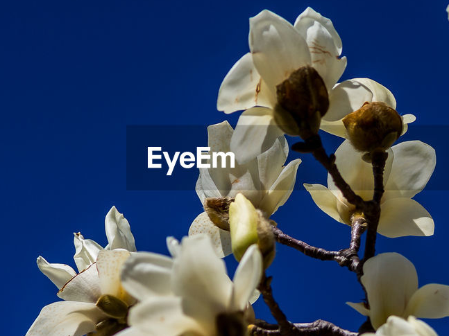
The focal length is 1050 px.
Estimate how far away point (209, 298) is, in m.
0.53
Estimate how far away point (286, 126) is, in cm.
63.8
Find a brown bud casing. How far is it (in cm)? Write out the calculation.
Position in the image: (301, 102)
Endpoints: (294, 135), (309, 66)
Apparent size = √((309 - 294)² + (135 - 66)²) = 71 px
Real size ≈ 4.3 cm
Depth = focal length × real size / apparent size = 1050 × 4.3 / 71 = 63.6 cm
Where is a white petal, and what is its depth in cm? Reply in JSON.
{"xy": [59, 327], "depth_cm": 69.8}
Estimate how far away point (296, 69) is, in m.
0.64
